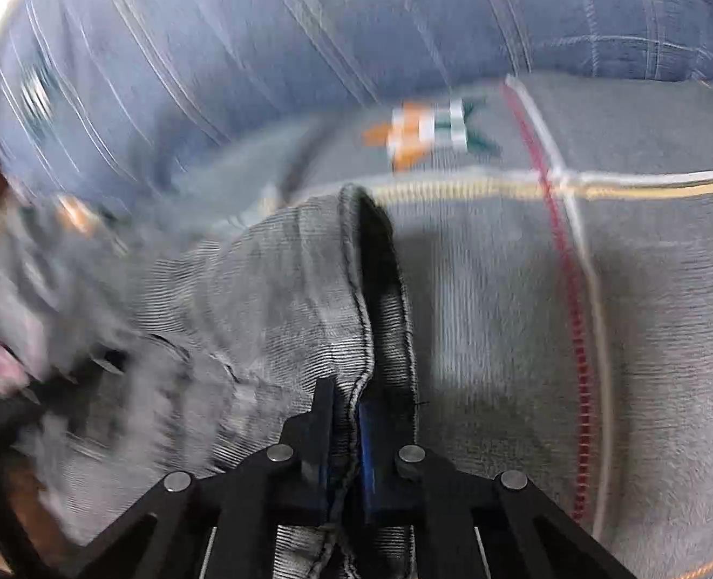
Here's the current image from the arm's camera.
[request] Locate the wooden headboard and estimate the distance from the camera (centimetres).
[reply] wooden headboard not visible
